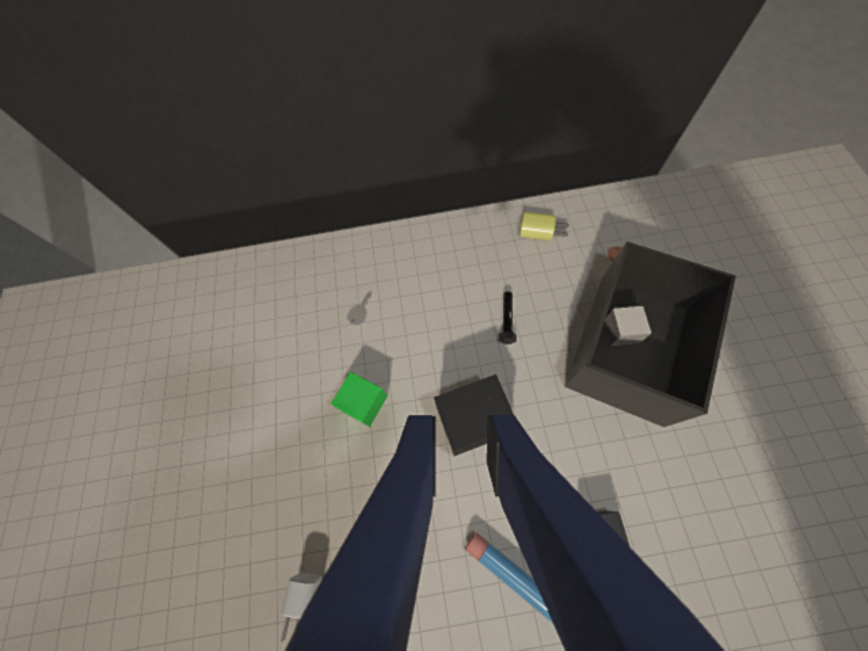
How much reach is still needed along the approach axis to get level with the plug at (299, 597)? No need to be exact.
approximately 14 centimeters
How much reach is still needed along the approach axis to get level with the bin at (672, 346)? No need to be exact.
approximately 26 centimeters
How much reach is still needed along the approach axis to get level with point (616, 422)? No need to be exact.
approximately 22 centimeters
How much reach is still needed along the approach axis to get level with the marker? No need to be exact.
approximately 15 centimeters
